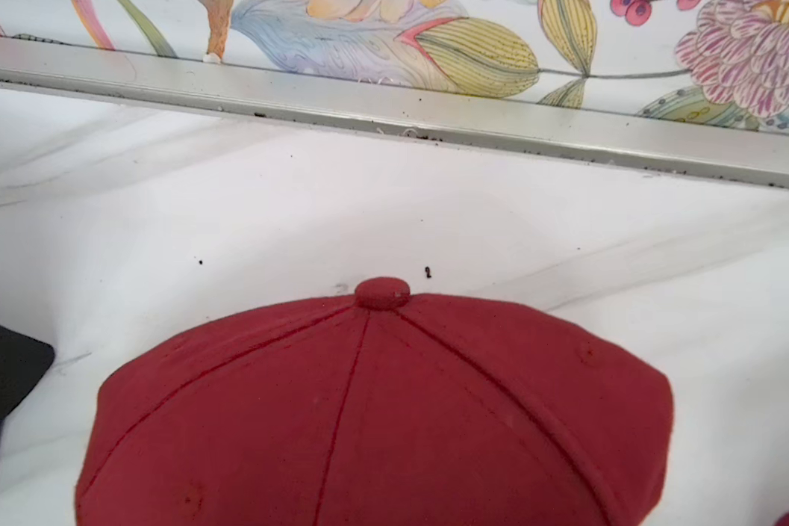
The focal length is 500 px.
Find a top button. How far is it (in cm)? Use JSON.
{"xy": [383, 294], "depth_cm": 13.8}
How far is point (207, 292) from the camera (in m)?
0.226
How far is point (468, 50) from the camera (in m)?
0.254
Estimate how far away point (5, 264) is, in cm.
23.5
